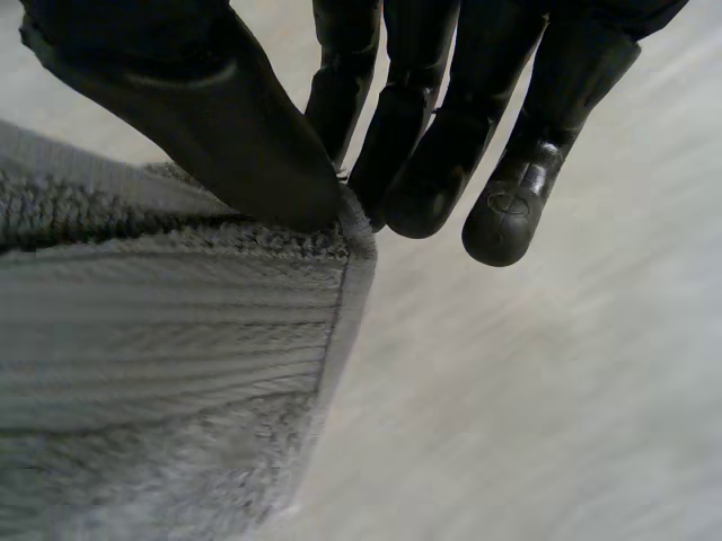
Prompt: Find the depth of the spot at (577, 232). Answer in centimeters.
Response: 54.6

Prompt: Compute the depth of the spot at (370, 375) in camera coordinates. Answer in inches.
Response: 20.8

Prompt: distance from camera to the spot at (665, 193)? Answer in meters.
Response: 0.552

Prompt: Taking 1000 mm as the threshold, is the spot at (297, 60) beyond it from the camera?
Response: No

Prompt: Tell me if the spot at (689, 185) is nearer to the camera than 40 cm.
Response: No

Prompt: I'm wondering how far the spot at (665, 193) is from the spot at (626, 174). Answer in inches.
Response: 2.0

